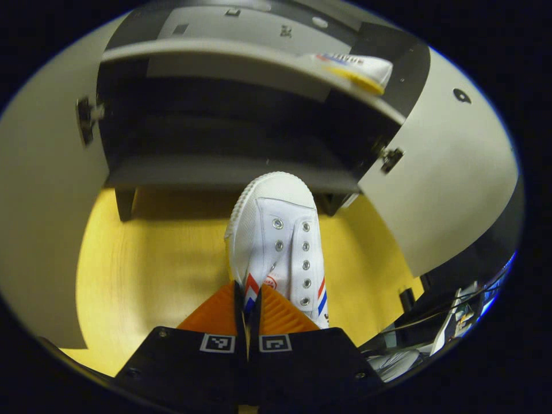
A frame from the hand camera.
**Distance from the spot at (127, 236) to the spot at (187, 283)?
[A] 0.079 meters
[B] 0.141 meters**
B

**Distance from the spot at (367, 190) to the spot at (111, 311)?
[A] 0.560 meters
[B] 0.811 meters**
A

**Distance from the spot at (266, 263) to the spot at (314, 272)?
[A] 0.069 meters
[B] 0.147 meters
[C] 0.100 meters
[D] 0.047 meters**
D

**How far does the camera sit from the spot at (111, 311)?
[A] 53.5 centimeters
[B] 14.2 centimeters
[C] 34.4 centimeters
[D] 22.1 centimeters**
B

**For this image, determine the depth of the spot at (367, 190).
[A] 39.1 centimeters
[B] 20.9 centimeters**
A

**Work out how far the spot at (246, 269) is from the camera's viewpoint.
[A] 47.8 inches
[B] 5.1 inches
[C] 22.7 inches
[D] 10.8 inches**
B

